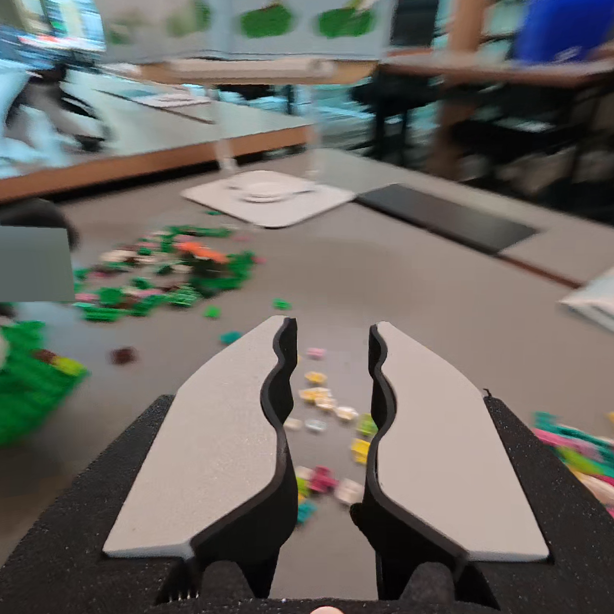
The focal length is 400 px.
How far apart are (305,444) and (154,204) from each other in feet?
1.672

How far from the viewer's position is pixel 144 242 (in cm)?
51.3

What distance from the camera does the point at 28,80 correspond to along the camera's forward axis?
677mm

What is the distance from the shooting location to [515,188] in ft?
7.301

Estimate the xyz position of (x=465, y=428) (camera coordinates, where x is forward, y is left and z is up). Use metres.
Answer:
(0.080, -0.034, -0.026)

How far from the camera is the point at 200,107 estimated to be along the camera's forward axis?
1.092 m

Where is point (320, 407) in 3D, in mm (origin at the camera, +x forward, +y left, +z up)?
(264, -11, -70)

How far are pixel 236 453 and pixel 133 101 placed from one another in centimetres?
136.4

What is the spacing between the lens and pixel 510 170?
2.286 meters

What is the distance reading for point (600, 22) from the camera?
166.8cm

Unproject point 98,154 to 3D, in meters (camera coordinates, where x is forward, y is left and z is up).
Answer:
(0.697, 0.324, 0.230)

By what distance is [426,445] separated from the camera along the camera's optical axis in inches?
3.00

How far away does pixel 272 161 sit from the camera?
817 millimetres

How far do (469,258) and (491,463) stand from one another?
408 mm

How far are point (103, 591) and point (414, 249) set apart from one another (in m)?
0.455

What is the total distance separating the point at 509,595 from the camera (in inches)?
1.97
